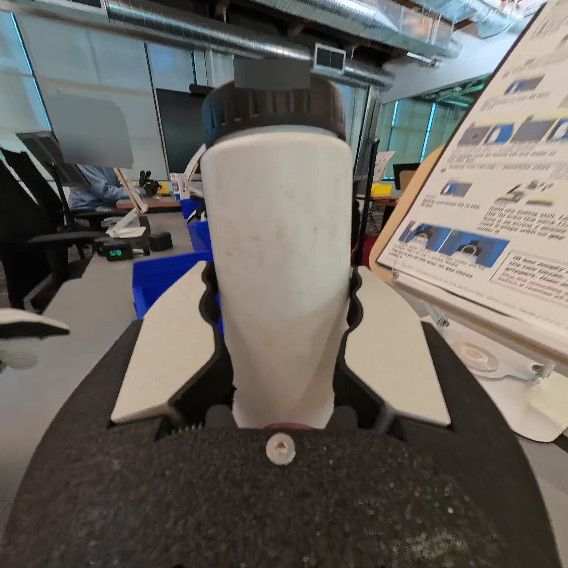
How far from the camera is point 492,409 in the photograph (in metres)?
0.060

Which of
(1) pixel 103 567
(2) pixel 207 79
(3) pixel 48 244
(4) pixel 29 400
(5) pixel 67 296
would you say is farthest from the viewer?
(2) pixel 207 79

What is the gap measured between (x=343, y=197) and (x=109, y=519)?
0.353ft

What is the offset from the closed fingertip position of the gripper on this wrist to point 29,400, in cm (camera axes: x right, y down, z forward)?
(-32.3, 15.8, 15.9)

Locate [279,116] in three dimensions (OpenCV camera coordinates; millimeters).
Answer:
(-2, -59, 84)

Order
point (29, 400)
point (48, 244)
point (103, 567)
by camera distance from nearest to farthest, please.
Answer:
point (103, 567) → point (29, 400) → point (48, 244)

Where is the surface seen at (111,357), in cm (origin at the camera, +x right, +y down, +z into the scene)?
(-5.2, 2.2, 7.2)

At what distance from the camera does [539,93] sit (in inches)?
11.67

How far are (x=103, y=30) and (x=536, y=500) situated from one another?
226.07 inches

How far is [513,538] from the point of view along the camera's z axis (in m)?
0.042

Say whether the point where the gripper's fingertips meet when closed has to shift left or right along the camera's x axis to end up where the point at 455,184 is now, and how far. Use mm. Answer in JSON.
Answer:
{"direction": "right", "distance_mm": 243}

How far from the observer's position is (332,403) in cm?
13.4

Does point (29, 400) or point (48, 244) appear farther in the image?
point (48, 244)

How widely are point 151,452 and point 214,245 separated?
0.078 m

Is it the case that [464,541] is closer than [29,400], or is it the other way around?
[464,541]

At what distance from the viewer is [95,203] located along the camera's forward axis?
1857mm

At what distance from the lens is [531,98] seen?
0.301 metres

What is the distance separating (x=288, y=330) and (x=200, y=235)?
2.501 feet

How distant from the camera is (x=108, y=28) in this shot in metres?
3.434

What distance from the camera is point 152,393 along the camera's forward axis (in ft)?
0.206

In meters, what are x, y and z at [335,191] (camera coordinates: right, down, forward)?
(0.020, -0.036, 0.093)

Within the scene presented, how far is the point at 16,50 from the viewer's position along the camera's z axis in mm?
3227

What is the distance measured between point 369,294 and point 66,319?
23.26 inches

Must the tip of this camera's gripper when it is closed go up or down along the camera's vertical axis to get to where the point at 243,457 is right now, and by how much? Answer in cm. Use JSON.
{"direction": "down", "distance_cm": 4.5}

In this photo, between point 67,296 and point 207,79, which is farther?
point 207,79

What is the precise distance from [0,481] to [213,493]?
1.131 feet

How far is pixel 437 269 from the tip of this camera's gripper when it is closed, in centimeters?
27.2
